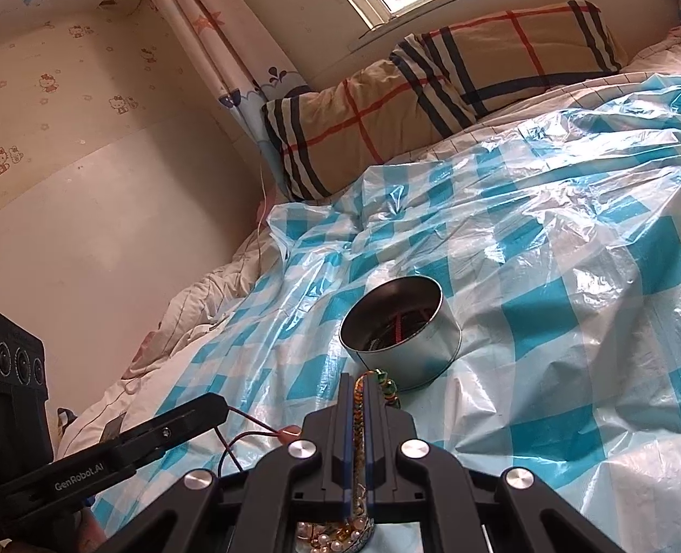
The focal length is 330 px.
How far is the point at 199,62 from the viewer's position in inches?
36.54

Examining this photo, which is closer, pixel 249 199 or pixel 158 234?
pixel 158 234

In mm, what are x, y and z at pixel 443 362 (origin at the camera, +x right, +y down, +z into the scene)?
(83, 69, 254)

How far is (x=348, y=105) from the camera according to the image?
93.1 centimetres

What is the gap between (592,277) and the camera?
179 millimetres

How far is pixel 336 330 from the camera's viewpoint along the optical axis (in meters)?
0.375

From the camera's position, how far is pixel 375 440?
0.081 metres

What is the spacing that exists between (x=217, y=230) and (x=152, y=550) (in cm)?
123.0

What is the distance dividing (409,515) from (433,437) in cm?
15.8

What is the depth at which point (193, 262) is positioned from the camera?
1064mm

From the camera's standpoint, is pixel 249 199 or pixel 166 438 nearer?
pixel 166 438

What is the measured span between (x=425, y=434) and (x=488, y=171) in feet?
1.598

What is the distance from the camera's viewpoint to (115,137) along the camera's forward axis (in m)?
0.905

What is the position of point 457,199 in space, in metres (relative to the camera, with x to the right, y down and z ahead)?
(0.197, -0.135, 0.534)

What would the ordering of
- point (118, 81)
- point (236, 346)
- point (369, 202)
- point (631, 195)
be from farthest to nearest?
point (118, 81)
point (369, 202)
point (236, 346)
point (631, 195)

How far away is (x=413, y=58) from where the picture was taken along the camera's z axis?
2.734 feet

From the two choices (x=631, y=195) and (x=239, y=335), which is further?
(x=239, y=335)

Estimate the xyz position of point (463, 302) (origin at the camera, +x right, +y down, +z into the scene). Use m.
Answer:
(0.115, 0.024, 0.297)

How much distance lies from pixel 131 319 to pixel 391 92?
99.8 centimetres

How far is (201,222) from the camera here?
1131 mm

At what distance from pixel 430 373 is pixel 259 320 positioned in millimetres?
344

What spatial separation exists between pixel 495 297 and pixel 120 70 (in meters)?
1.537

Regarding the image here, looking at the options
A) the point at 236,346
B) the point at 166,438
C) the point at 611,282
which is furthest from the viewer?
the point at 236,346
